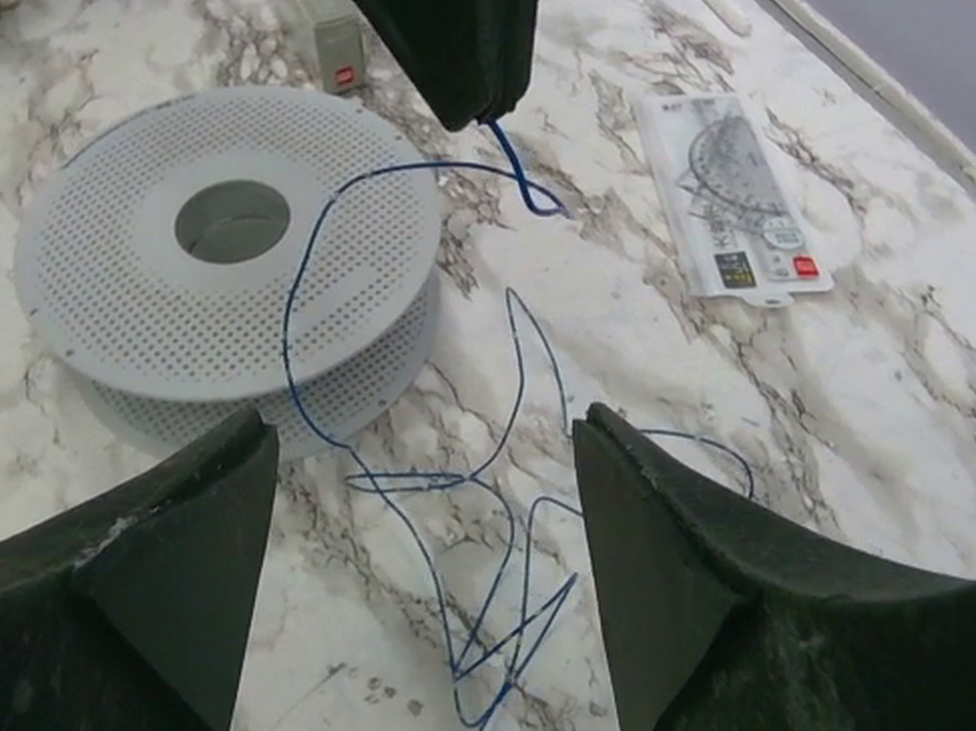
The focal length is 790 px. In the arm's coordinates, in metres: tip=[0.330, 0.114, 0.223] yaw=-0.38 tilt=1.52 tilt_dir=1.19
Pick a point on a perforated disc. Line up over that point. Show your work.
Perforated disc: at (161, 244)
Spot straight below the gripper: (414, 686)
Offset right in the picture ≈ -0.123 m
Offset up in the picture ≈ 0.175 m
Picture right, in the arm's axes = (cos(yaw), sin(yaw)) = (cos(-0.38), sin(-0.38)) = (0.929, -0.371)
Picture up, in the arm's axes = (-sin(yaw), cos(yaw)) = (0.371, 0.929)
Move = offset right × picture right + offset up × picture up = -0.123 × (0.929, -0.371) + 0.175 × (0.371, 0.929) = (-0.049, 0.208) m
New position = tip + move = (0.330, 0.114) + (-0.049, 0.208) = (0.281, 0.322) m
Length of the move = √((-0.049)² + 0.208²) = 0.214 m
Lined up already (within 0.02 m)? 0.214 ≥ 0.02, so no
